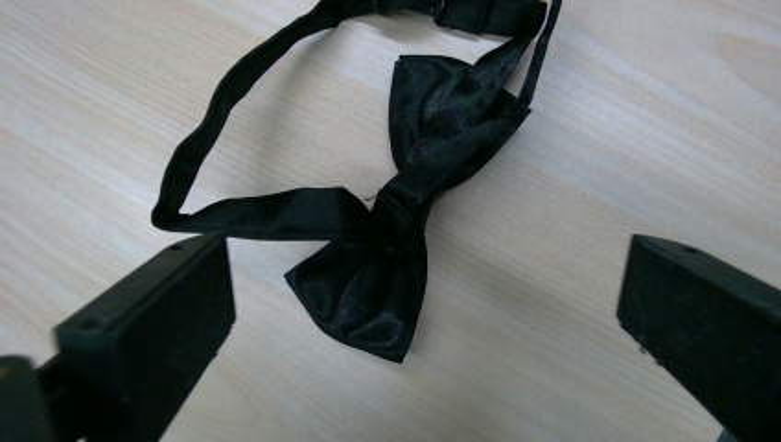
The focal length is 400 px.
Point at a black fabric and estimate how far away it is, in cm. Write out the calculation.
Pixel: (457, 115)
Edge pixels: (238, 63), (466, 179)
Apparent size = sqrt((466 - 238)^2 + (179 - 63)^2) = 256 px
Physical size: about 9.0 cm
Depth = focal length * physical size / apparent size = 400 * 9.0 / 256 = 14.1 cm
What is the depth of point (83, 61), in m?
0.16
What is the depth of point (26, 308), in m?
0.16
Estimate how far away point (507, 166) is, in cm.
14.1
